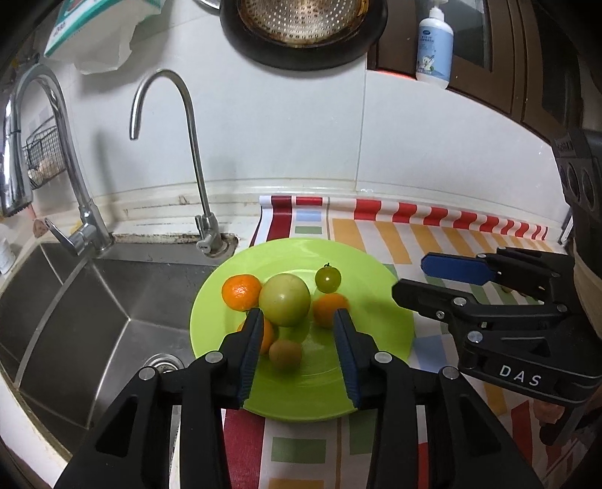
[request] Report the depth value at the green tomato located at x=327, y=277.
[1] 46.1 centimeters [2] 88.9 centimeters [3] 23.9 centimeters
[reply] [3]
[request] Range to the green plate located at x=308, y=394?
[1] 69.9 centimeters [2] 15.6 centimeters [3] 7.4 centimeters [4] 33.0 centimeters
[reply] [2]
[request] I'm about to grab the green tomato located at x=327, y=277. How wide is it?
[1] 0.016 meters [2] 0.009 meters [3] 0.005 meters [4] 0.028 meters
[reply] [4]
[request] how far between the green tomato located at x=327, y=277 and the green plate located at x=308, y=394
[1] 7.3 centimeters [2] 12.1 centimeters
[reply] [2]
